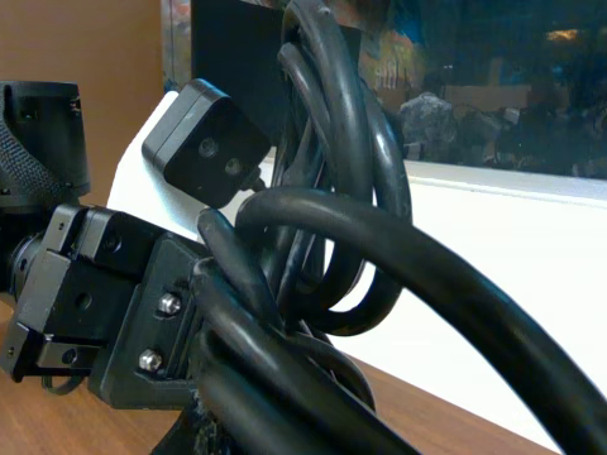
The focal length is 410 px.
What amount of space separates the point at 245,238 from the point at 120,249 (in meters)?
0.08

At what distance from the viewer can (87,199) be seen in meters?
0.94

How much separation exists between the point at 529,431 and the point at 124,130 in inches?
39.66

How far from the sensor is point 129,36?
92.7 cm

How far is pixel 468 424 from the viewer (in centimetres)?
67.3

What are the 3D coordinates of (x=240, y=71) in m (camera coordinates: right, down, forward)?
(-0.164, -0.405, 1.051)

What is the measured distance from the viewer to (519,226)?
0.60m

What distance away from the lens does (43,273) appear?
13.5 centimetres

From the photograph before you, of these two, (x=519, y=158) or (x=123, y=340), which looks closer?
(x=123, y=340)

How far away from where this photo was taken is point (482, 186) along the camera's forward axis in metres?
0.63

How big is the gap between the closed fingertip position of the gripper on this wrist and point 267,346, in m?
0.03

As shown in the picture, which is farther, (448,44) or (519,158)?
(448,44)

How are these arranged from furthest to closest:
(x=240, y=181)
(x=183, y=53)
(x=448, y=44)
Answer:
(x=183, y=53)
(x=448, y=44)
(x=240, y=181)

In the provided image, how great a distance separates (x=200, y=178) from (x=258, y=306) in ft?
0.37

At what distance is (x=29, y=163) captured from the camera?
0.18 meters

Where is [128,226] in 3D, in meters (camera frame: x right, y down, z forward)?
(-0.062, 0.000, 0.141)

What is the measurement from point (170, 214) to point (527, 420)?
684 millimetres

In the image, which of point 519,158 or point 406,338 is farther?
point 406,338

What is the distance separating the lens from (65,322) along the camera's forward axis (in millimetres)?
135

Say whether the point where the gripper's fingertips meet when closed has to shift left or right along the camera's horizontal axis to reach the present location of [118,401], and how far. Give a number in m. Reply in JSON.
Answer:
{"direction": "left", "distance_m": 0.055}

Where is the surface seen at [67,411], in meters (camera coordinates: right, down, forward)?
(-0.381, 0.297, 0.627)

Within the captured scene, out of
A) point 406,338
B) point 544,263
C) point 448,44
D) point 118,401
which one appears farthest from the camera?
point 448,44

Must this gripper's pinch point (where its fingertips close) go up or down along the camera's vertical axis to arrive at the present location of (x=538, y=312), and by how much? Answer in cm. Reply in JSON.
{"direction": "down", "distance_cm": 8.6}

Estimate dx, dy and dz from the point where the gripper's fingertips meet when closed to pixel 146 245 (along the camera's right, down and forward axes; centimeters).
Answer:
(-4.9, -2.8, 5.1)

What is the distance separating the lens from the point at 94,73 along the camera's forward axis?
884 mm

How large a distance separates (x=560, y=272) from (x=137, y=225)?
60.1cm

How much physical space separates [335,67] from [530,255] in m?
0.61
